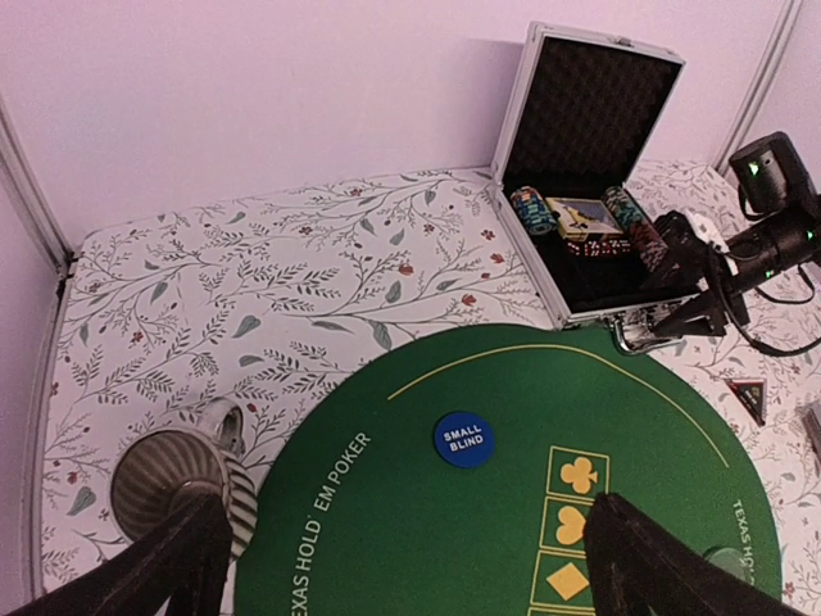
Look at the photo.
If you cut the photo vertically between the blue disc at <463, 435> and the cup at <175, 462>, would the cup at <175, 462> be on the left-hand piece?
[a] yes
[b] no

a

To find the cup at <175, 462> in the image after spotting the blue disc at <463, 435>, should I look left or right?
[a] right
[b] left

b

